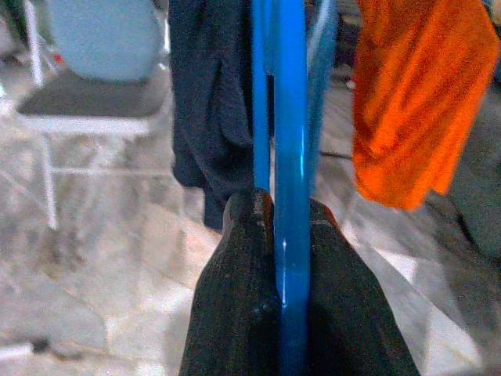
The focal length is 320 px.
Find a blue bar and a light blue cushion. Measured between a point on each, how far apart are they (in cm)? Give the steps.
Blue bar: pixel (291, 129), depth: about 6.7 cm
Light blue cushion: pixel (108, 39), depth: about 84.5 cm
Offset across the image: about 55.8 cm
Depth offset = 84.5 - 6.7 = 77.8 cm
Straight-line distance = sqrt(offset across the image^2 + depth offset^2) = sqrt(55.8^2 + 77.8^2) = 95.7 cm
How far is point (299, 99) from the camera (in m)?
0.07
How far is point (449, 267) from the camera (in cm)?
100.8
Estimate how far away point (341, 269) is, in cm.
6.3
